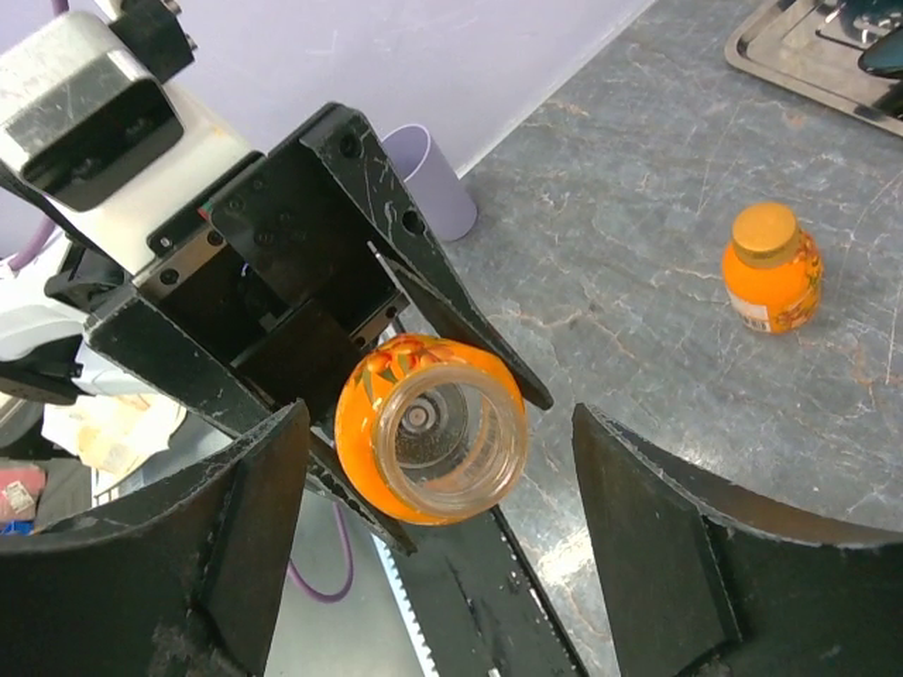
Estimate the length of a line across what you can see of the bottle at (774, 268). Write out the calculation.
Actual size ≈ 6.8 cm
Endpoints: (723, 268), (821, 268)
Size in the image = 821 − 723 = 98 px
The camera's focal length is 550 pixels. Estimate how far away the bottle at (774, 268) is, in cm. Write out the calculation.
Depth = focal length × actual size / size in the image = 550 × 6.8 / 98 = 38.2 cm
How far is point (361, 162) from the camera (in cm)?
18.4
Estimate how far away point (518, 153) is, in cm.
68.4
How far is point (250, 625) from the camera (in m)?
0.103
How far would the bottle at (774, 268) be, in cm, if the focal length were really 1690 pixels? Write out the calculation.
Depth = focal length × actual size / size in the image = 1690 × 6.8 / 98 = 117.3 cm
